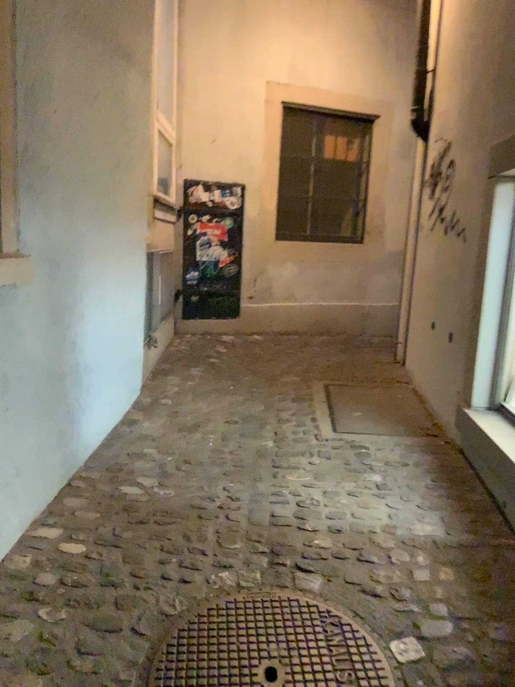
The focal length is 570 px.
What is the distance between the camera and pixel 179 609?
1827 mm

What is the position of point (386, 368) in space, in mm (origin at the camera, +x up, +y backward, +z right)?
(-250, -4480, 1025)

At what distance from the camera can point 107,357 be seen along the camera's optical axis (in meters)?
3.01

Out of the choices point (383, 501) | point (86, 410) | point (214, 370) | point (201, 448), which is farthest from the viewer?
point (214, 370)

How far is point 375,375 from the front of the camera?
4.29m

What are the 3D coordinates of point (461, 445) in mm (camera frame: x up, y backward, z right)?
(-568, -2943, 1063)

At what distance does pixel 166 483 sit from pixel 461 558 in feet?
4.20

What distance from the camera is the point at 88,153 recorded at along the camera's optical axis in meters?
2.58

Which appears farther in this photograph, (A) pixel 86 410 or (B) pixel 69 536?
(A) pixel 86 410

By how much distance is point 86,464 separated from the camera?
2.69 meters

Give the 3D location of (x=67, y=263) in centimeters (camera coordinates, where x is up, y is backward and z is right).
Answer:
(31, -240, -80)

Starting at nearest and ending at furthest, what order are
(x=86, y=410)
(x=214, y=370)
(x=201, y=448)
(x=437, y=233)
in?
(x=86, y=410)
(x=201, y=448)
(x=437, y=233)
(x=214, y=370)

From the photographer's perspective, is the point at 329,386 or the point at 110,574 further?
the point at 329,386

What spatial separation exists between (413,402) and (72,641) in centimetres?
263

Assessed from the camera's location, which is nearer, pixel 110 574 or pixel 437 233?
pixel 110 574

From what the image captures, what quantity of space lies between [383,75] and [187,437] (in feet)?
10.6

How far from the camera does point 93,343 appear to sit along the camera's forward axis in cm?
279

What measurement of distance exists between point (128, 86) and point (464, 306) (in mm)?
2160

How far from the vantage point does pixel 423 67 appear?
3729 millimetres

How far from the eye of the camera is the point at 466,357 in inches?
115

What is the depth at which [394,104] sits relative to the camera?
4500mm

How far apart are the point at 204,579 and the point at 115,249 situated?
5.79ft

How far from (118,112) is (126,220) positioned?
1.82 feet
